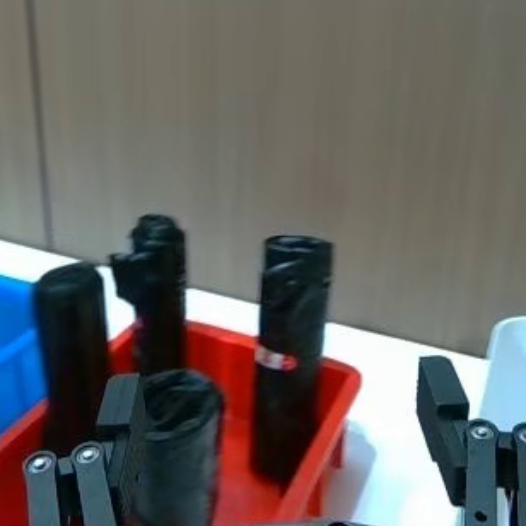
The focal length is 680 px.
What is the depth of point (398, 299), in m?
0.62
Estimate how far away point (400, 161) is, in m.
0.58
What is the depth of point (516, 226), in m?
0.56
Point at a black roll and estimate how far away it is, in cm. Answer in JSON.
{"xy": [296, 275], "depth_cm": 41.5}
